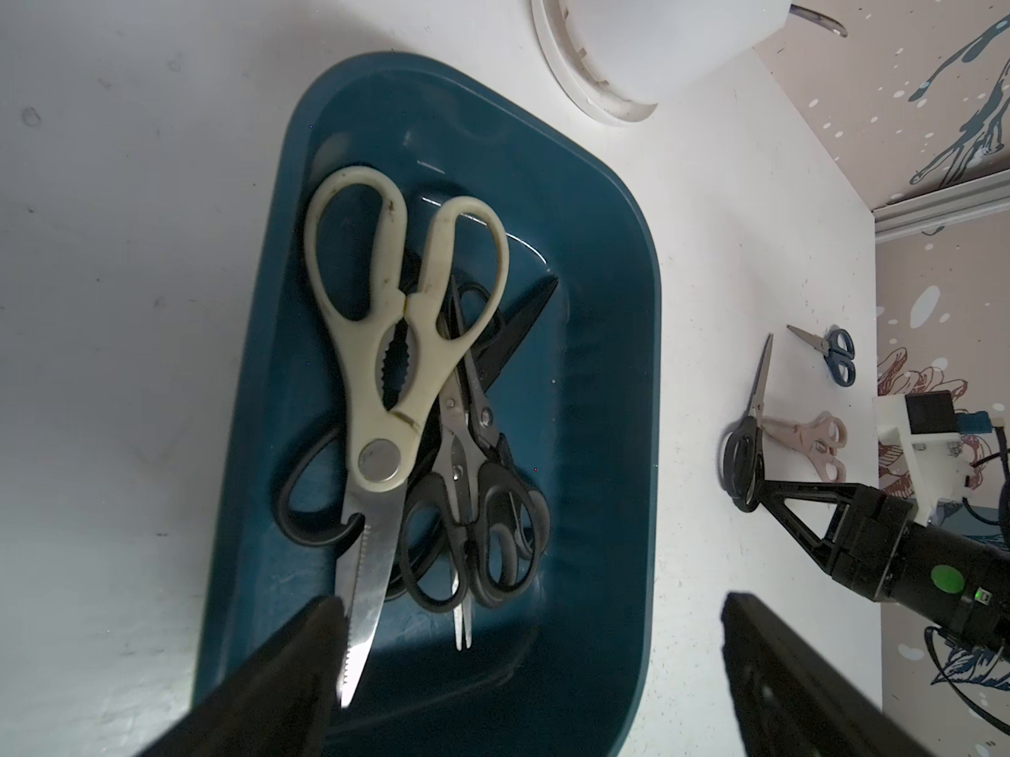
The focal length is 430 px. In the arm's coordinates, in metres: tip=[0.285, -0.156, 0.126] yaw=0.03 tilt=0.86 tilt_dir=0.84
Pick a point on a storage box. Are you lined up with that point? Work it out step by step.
Storage box: at (606, 393)
Spot straight below the gripper: (391, 531)
Gap right in the image ~ 0.105 m
Gap up in the image ~ 0.053 m
Image right, in the arm's axes = (cos(yaw), sin(yaw)) = (cos(0.03), sin(0.03)) = (1.000, 0.030)
Image up, in the arm's axes = (-sin(yaw), cos(yaw)) = (-0.030, 1.000)
Move = gap right * image right + gap up * image up = 0.105 * (1.000, 0.030) + 0.053 * (-0.030, 1.000) = (0.103, 0.056) m
Target = tip + move = (0.285, -0.156) + (0.103, 0.056) = (0.388, -0.100) m
Length of the move = sqrt(0.103**2 + 0.056**2) = 0.117 m
Lined up (within 0.02 m)? 0.117 >= 0.02, so no
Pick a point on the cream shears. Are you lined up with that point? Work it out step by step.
Cream shears: at (389, 367)
Spot straight below the gripper: (391, 531)
Gap right in the image ~ 0.001 m
Gap up in the image ~ 0.061 m
Image right, in the arm's axes = (cos(yaw), sin(yaw)) = (cos(0.03), sin(0.03)) = (1.000, 0.030)
Image up, in the arm's axes = (-sin(yaw), cos(yaw)) = (-0.030, 1.000)
Move = gap right * image right + gap up * image up = 0.001 * (1.000, 0.030) + 0.061 * (-0.030, 1.000) = (-0.001, 0.061) m
Target = tip + move = (0.285, -0.156) + (-0.001, 0.061) = (0.284, -0.095) m
Length of the move = sqrt((-0.001)**2 + 0.061**2) = 0.061 m
Lined up (within 0.02 m)? 0.061 >= 0.02, so no
